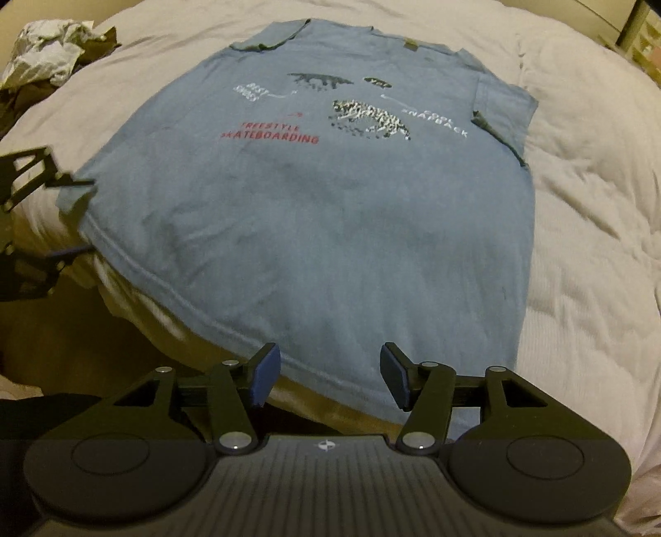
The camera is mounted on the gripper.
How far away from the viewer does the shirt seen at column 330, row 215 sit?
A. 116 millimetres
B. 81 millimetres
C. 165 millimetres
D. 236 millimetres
D. 236 millimetres
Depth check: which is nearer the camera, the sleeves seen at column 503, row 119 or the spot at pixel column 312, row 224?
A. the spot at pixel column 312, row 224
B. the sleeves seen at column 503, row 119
A. the spot at pixel column 312, row 224
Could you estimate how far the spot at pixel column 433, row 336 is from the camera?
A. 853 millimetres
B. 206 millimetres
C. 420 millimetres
B. 206 millimetres
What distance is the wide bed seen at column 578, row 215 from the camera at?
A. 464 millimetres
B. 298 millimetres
B. 298 millimetres
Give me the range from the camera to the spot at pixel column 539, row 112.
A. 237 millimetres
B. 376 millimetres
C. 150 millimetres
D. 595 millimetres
B. 376 millimetres
